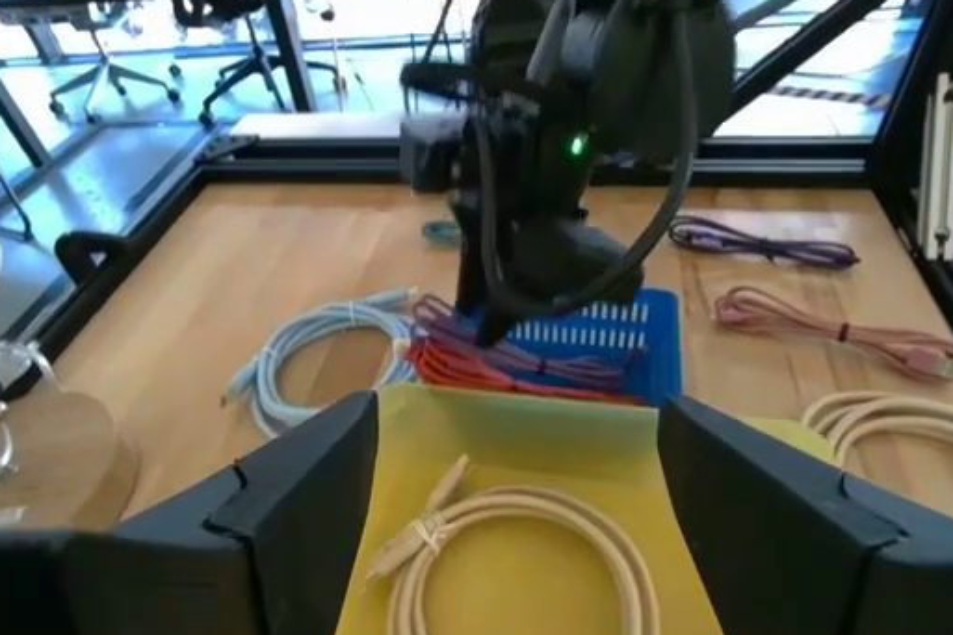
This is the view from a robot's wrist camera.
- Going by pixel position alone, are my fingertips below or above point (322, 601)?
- Above
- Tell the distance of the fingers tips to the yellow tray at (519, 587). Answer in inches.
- Roughly 10.5 in
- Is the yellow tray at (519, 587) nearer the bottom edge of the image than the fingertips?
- Yes
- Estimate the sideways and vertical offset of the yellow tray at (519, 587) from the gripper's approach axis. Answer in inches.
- 0.9 in right and 8.1 in down
